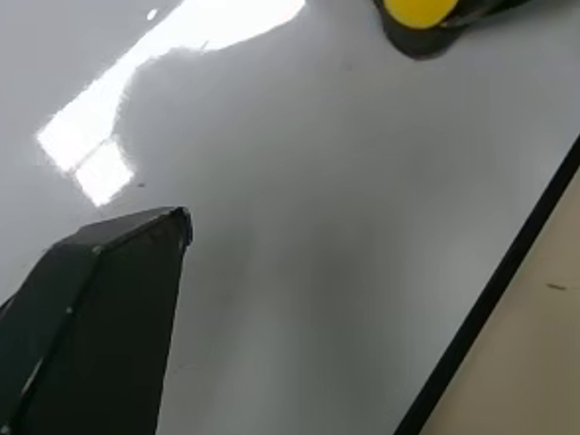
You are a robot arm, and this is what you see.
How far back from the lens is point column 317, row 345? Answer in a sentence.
The distance between the lens and point column 317, row 345 is 15.1 centimetres.

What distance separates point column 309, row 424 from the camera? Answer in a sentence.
Point column 309, row 424 appears at a camera distance of 14.7 centimetres.

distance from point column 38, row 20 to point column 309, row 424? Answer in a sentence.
The estimated distance from point column 309, row 424 to point column 38, row 20 is 8.9 centimetres.

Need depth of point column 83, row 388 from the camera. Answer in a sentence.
The distance between the lens and point column 83, row 388 is 7.3 centimetres.

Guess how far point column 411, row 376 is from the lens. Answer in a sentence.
The estimated depth of point column 411, row 376 from the camera is 15.6 centimetres.

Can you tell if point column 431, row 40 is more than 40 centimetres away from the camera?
No

